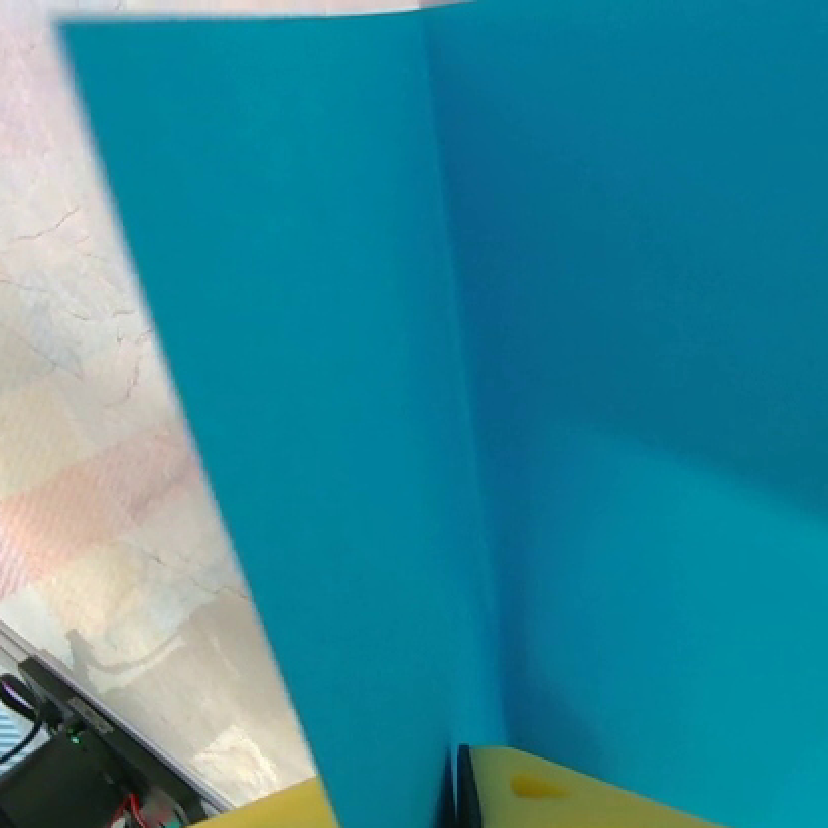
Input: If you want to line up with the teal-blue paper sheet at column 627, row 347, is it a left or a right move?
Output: Pretty sure it's right.
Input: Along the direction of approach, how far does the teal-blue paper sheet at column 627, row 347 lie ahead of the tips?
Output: 3.4 centimeters in the pointing direction.
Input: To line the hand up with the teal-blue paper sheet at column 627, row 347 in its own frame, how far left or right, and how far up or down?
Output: The gripper should go 2.4 centimeters to the right and 4.3 centimeters up.
